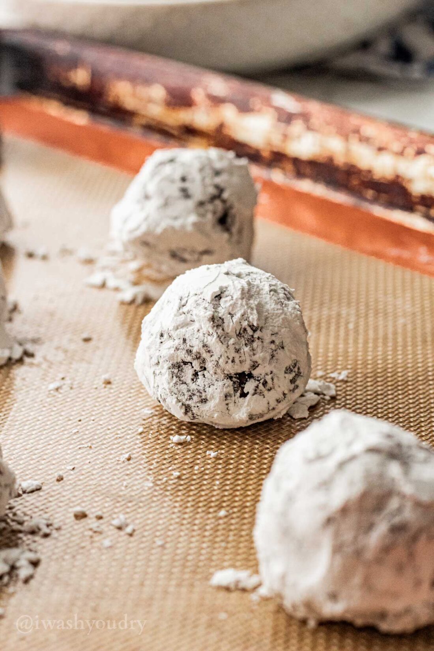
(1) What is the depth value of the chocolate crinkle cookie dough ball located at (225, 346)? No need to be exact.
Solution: 24 centimetres
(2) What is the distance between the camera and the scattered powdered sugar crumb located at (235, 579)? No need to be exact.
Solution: 21 centimetres
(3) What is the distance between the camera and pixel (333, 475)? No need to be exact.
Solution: 20 centimetres
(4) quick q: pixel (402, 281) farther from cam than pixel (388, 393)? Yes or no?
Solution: yes
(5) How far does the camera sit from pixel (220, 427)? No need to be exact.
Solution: 25 centimetres
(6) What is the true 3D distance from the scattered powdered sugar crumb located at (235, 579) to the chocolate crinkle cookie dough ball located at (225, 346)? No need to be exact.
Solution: 5 centimetres
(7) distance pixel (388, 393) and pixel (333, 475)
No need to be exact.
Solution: 7 centimetres
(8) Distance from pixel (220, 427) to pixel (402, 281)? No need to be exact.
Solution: 8 centimetres
